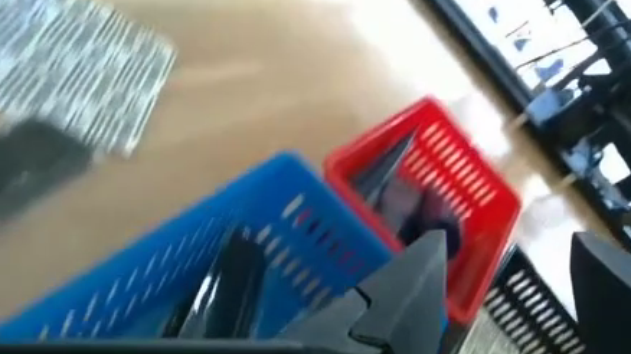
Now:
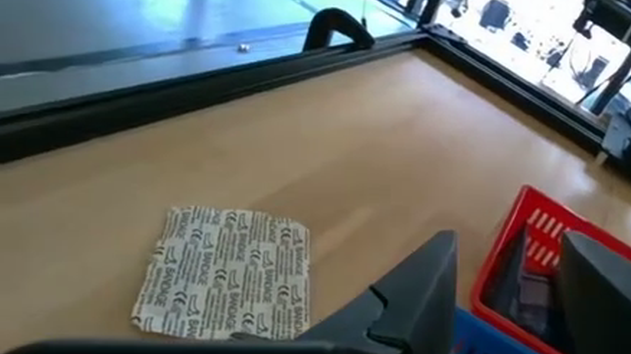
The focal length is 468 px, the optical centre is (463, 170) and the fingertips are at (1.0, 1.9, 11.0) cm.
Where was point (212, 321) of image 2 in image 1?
[10, 96]
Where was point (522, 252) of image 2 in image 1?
[399, 155]
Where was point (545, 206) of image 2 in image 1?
[442, 124]
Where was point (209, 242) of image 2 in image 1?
[40, 18]
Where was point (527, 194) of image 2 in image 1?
[426, 107]
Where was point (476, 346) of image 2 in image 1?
[322, 218]
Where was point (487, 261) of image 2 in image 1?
[355, 142]
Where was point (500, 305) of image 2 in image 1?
[360, 191]
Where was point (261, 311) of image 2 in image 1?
[81, 110]
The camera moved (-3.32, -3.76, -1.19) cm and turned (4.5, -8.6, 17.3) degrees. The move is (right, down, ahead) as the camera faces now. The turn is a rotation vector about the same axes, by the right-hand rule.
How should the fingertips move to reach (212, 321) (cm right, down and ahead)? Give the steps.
In image 1: (10, 96)
Lens distortion: small
With the camera's turn undone = (10, 96) rotated by (-4.5, 8.6, -17.3) degrees = (132, 251)
Disparity in x = 132 − 212 = -80 px
Pixels from centre = 132 − 463 = -331 px
Depth = (focal length × move right − pixels from centre × move ahead) ÷ disparity = (468 × (-3.32) − (-331) × (-1.19)) ÷ (-80) = (-1553.76 − 393.89) ÷ (-80) = -1947.65 ÷ (-80) = 24.3 cm
Right of the camera ≈ -13.2 cm
Down from the camera ≈ 7.9 cm
Offset = (right, down, depth) − fingertips = (-13.2, 7.9, 24.3) − (1.0, 1.9, 11.0) = (-14.2, 6.0, 13.3) cm
Between the fingers? no
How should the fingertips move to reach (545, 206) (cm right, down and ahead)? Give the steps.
In image 1: (442, 124)
Lens distortion: small
With the camera's turn undone = (442, 124) rotated by (-4.5, 8.6, -17.3) degrees = (504, 158)
Disparity in y = 158 − 206 = -48 px
Pixels from centre = 158 − 170 = -12 px
Depth = (focal length × move down − pixels from centre × move ahead) ÷ disparity = (468 × (-3.76) − (-12) × (-1.19)) ÷ (-48) = (-1759.68 − 14.28) ÷ (-48) = -1773.96 ÷ (-48) = 37.0 cm
Right of the camera = (x − centre x) × depth ÷ focal length = (545 − 463) × 37.0 ÷ 468 = 6.5 cm
Down from the camera = (y − centre y) × depth ÷ focal length = (206 − 170) × 37.0 ÷ 468 = 2.8 cm
Offset = (right, down, depth) − fingertips = (6.5, 2.8, 37.0) − (1.0, 1.9, 11.0) = (5.5, 0.9, 26.0) cm
Between the fingers? no
